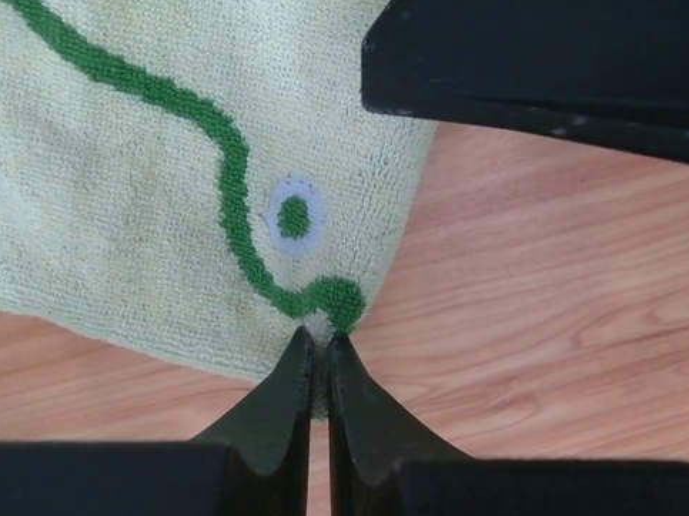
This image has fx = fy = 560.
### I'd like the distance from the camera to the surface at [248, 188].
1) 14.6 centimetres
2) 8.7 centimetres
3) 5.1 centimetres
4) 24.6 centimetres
1

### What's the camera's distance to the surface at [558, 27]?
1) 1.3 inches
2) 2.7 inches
2

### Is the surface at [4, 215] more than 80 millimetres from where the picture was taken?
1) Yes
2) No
1

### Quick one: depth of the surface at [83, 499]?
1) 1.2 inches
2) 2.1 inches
1

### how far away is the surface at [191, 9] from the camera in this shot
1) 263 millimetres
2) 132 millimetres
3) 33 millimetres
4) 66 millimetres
2

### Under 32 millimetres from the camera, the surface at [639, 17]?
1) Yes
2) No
2

